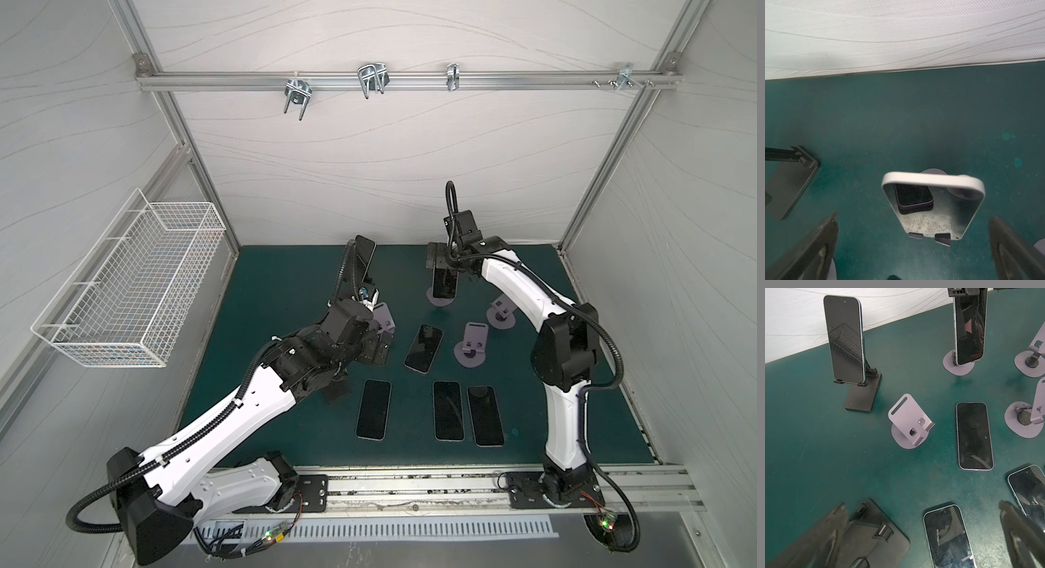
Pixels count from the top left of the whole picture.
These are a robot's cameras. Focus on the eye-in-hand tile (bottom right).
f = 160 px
I'd like the distance from the camera to the point at (920, 486). (in m) Number only.
0.32
The standing phone at (969, 329) — depth? (in m) Number only.
0.32
Given the point at (980, 477) and the point at (905, 387), return the one closer to the camera.
point at (980, 477)
Is the green mat at (774, 445) nearer to the point the photo was taken from than the point at (1034, 518)? Yes or no?
no
what is distance of the black phone stand at (862, 396) to the camera
(in m) Number only.
0.41
Can you tell how far the point at (1025, 355) is from the camera? (in m) Number only.
0.39
